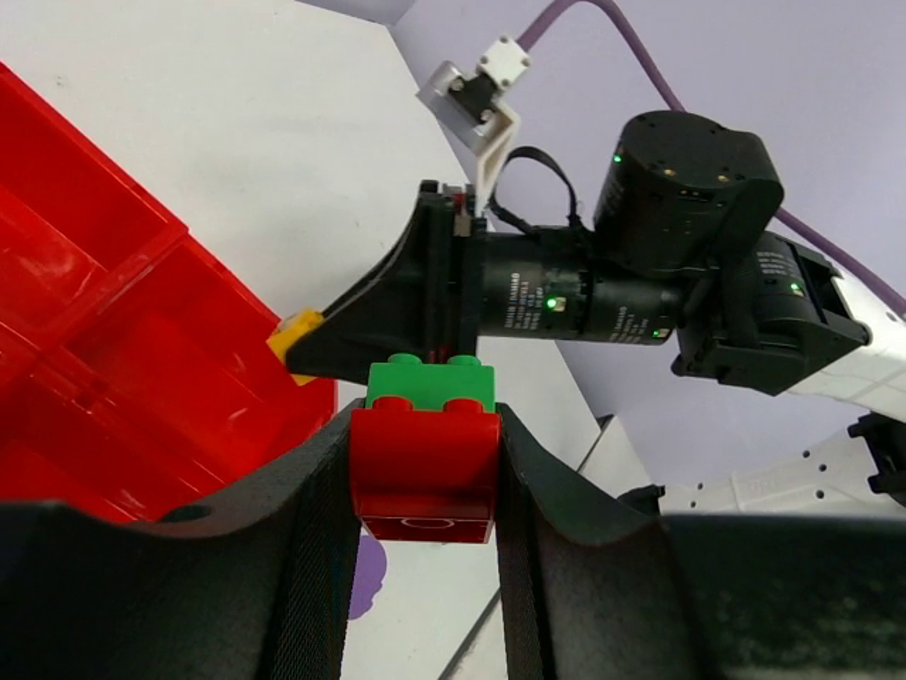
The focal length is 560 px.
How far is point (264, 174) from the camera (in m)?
0.523
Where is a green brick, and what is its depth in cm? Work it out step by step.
Position in the image: (429, 386)
Edge pixels: (368, 381), (493, 384)
Apparent size = √((493 - 368)² + (384 - 381)²) = 125 px
Actual size ≈ 3.0 cm
Depth = focal length · actual size / apparent size = 560 · 3.0 / 125 = 13.4 cm
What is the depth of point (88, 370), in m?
0.274
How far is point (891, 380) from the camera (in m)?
0.318
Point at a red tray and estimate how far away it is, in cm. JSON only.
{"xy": [146, 393], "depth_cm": 36.5}
